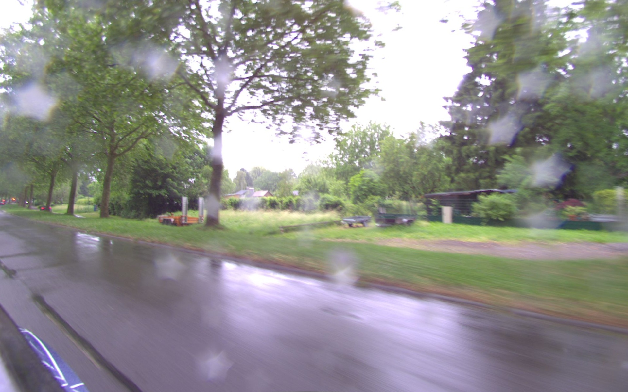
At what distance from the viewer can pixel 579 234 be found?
16.6 m

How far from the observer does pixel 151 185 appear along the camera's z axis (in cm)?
3747

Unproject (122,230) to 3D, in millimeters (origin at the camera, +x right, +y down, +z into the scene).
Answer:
(-8333, 1526, 14583)

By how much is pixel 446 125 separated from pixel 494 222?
45.6 ft

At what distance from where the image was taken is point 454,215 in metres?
24.0

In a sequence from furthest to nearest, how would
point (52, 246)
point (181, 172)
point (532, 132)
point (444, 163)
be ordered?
point (181, 172) > point (444, 163) > point (532, 132) > point (52, 246)

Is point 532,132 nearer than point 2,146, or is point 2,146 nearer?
point 532,132

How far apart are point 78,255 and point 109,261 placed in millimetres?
19102

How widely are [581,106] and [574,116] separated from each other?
1.53m

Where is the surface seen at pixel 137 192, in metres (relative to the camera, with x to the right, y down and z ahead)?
(-19.16, -0.27, 36.45)

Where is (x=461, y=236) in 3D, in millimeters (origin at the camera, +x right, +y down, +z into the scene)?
(8252, 2192, 17709)

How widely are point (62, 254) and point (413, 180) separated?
3335cm

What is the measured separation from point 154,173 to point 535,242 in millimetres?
36849

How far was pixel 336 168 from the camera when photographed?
204ft

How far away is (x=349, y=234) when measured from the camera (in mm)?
20115

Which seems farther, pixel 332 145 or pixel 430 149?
pixel 430 149

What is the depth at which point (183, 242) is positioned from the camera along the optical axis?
10.2 metres

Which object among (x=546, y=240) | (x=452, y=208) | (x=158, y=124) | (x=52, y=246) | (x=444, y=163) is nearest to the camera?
(x=52, y=246)

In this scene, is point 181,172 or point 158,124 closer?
point 158,124

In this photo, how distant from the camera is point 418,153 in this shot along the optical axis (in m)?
36.2

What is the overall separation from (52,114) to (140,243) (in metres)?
14.5

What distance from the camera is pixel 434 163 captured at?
109 ft

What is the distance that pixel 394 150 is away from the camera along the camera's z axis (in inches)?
1496
